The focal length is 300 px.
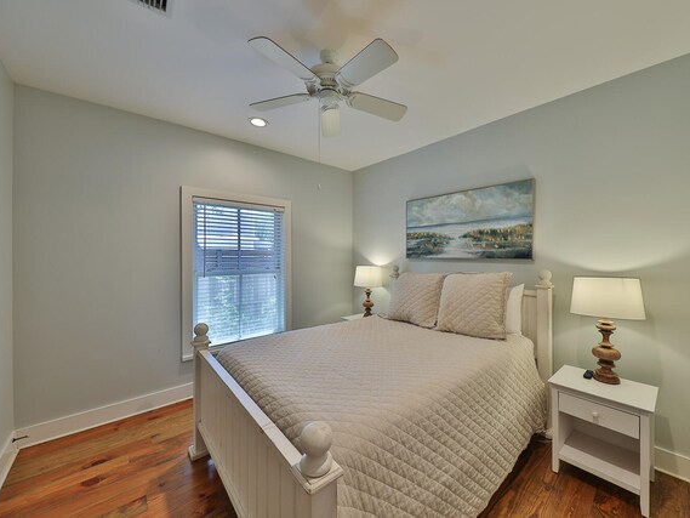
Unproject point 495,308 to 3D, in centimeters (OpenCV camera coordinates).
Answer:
(108, 35, 207)

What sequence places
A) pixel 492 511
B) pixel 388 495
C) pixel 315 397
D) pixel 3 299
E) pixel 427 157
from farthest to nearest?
pixel 427 157 > pixel 3 299 > pixel 492 511 > pixel 315 397 > pixel 388 495

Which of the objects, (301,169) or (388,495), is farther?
(301,169)

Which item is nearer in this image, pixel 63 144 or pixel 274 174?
pixel 63 144

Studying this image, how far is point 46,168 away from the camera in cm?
228

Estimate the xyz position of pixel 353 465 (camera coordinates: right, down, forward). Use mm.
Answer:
(31, 668, 966)

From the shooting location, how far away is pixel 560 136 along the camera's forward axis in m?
2.18

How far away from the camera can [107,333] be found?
8.20 ft

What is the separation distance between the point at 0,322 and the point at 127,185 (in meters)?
1.22

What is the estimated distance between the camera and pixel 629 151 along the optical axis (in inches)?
73.4

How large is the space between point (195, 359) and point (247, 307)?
128cm

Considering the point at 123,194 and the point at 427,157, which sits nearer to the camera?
the point at 123,194

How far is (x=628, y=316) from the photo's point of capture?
62.2 inches

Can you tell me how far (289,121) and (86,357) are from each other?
8.20 ft

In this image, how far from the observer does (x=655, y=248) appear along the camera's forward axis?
1.76m

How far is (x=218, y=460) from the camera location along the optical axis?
1.68 metres

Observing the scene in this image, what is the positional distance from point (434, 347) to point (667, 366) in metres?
1.41

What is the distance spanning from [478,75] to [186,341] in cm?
320

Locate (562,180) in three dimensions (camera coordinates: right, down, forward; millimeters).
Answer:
(1650, -596, 2173)

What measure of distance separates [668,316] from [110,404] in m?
4.03

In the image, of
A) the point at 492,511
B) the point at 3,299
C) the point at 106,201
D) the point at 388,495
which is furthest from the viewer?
the point at 106,201

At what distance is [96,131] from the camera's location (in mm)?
2448

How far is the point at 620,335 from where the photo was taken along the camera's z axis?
6.18 ft
